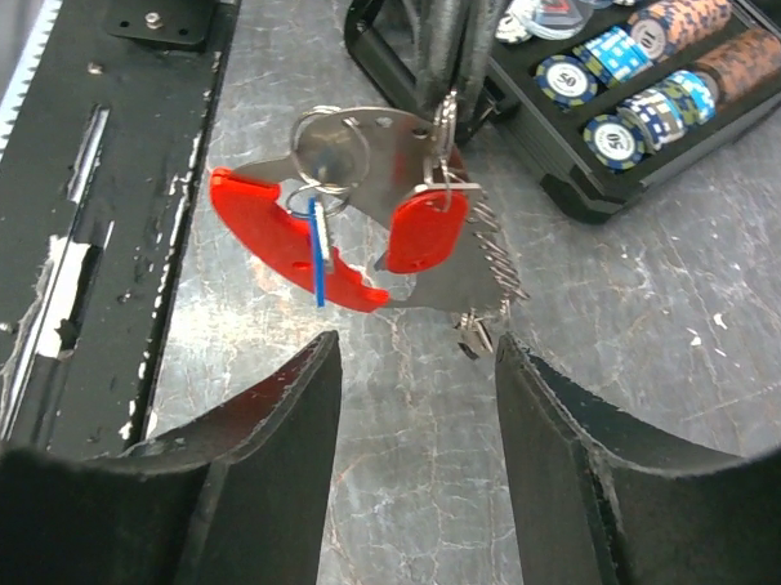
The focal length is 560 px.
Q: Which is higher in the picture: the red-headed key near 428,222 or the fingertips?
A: the red-headed key near 428,222
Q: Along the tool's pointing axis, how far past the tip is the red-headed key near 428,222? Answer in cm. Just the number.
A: 3
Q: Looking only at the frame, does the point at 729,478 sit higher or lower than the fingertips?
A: lower
